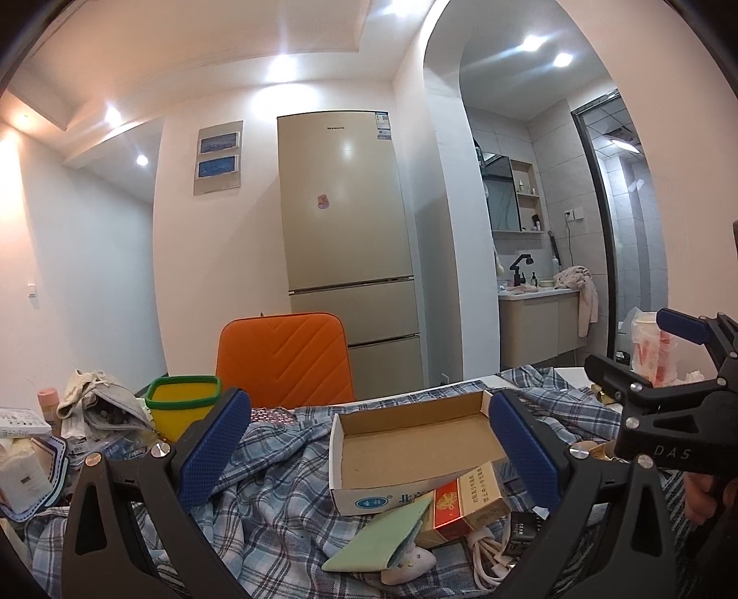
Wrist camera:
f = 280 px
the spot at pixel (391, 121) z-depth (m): 1.62
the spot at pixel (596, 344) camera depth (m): 1.56
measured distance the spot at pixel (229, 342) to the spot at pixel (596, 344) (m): 2.23
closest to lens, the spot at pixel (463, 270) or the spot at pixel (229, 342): spot at pixel (229, 342)
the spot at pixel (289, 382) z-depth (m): 0.62
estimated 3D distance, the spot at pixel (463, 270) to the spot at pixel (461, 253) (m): 0.08
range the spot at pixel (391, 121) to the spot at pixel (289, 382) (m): 1.78
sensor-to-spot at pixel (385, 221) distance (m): 1.15
